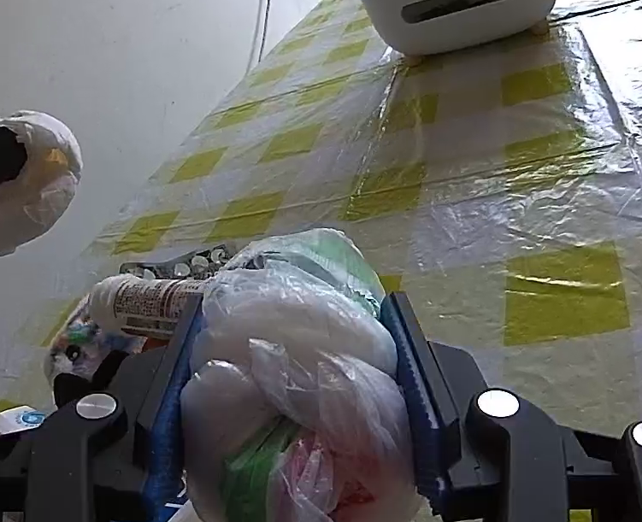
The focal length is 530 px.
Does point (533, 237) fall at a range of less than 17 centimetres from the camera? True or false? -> false
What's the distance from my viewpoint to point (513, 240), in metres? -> 0.265 metres
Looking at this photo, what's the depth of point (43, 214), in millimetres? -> 160 millimetres
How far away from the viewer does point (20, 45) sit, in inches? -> 24.4 inches
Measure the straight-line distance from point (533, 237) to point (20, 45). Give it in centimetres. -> 71.2 centimetres
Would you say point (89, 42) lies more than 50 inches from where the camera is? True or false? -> false
